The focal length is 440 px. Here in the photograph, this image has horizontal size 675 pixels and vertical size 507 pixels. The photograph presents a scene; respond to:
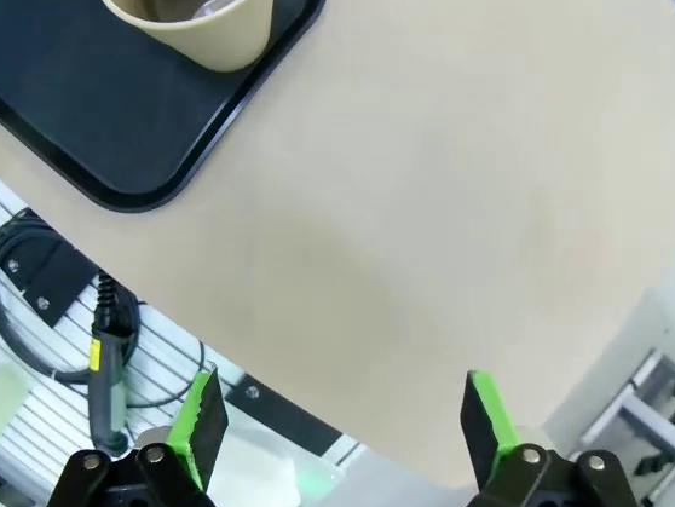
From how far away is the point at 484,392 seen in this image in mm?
116

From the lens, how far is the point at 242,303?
350 mm

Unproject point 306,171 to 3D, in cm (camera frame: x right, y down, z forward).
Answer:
(-2.4, -6.3, 33.3)

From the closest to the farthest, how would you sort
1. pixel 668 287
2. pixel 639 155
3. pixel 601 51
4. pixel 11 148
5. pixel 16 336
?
pixel 11 148 → pixel 601 51 → pixel 639 155 → pixel 16 336 → pixel 668 287

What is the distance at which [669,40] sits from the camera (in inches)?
13.41

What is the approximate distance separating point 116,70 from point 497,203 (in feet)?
1.088

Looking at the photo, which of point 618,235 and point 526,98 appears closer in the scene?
point 526,98

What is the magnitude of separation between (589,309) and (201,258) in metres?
0.373

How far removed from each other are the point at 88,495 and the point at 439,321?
1.094 ft

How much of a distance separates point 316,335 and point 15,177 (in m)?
0.299

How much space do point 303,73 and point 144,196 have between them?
0.154 metres

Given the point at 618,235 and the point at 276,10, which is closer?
the point at 276,10

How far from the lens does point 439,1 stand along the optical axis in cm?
31.4

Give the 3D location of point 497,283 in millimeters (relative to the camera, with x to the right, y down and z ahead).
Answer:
(143, 27, 374)

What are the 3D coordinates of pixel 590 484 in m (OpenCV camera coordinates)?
(0.056, 0.050, 0.076)

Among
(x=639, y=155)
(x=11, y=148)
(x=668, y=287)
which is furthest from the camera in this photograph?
(x=668, y=287)

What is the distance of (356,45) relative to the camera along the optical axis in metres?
0.316

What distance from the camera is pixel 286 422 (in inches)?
20.82

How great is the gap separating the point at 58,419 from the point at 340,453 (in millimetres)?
405

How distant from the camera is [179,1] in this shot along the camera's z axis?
0.912ft

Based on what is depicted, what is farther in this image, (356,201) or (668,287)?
(668,287)

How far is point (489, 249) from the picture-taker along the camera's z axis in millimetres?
366

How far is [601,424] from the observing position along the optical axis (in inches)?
54.41
